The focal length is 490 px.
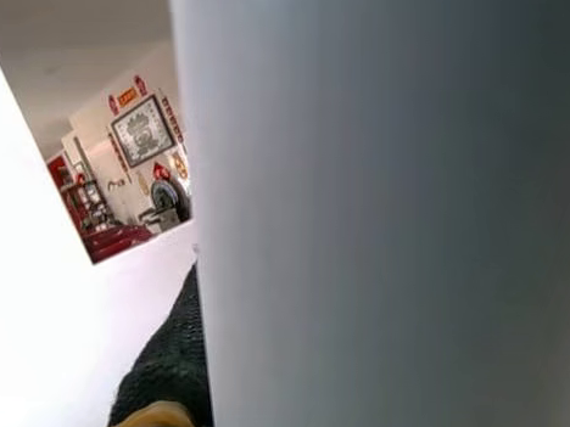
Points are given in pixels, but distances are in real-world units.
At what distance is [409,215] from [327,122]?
12 mm

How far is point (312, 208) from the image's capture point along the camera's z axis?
51 millimetres

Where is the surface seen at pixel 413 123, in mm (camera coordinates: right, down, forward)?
(12, -8, 45)

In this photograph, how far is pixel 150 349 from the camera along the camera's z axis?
70 mm

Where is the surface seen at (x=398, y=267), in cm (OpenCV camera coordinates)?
(1.2, 0.6, 5.1)

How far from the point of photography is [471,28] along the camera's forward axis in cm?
4.2

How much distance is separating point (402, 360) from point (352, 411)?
1.0cm

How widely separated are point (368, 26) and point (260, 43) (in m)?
0.010

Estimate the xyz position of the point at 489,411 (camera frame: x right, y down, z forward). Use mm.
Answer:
(25, 24, 59)

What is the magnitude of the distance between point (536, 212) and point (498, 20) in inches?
0.74

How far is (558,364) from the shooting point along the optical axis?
0.058 m

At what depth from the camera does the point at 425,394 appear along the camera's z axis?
58mm

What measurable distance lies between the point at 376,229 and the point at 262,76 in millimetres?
19

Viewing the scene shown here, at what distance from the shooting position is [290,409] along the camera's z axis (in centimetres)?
6.2

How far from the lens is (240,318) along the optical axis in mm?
61

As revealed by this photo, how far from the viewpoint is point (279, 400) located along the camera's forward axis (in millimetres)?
62

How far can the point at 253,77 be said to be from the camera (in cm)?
4.9
